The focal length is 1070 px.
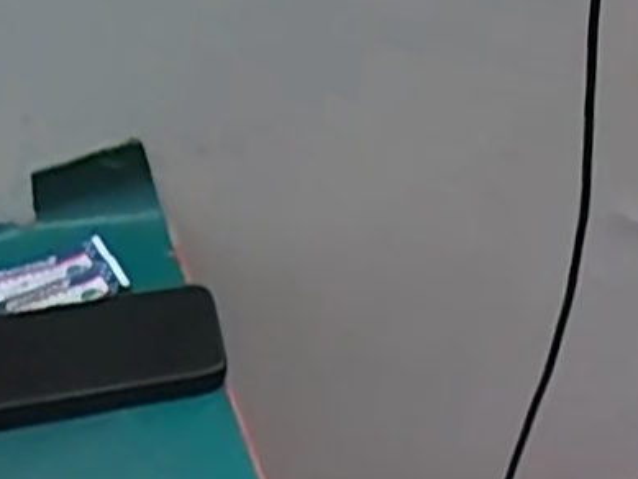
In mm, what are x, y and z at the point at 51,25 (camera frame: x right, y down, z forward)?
(-149, -119, 596)

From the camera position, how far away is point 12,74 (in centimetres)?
63.5

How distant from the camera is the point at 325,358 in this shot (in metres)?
0.81

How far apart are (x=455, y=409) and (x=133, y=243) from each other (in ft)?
1.07

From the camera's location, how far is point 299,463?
2.839 feet

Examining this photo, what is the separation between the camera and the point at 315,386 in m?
0.83

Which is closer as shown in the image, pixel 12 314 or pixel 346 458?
pixel 12 314

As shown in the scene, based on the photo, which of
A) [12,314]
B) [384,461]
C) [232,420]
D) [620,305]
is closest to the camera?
[232,420]

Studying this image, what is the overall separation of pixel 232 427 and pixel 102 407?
6.2cm

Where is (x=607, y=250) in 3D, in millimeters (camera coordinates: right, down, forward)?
(193, 8, 739)

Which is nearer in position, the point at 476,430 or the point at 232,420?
the point at 232,420

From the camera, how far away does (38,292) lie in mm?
578

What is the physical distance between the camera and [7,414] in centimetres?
48.6

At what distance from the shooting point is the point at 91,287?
0.58 metres

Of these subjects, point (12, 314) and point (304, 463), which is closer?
point (12, 314)

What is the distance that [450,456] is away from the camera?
848 millimetres

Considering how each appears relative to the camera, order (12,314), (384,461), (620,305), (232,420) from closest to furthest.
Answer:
1. (232,420)
2. (12,314)
3. (620,305)
4. (384,461)

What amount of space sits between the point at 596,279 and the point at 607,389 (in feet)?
0.35

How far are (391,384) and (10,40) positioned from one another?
15.05 inches

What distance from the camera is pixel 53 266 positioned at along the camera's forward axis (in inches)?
23.62

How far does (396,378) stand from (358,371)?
0.094 ft

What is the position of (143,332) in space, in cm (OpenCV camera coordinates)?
(-9.0, 4.7, 54.3)

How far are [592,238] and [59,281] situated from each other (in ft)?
1.17
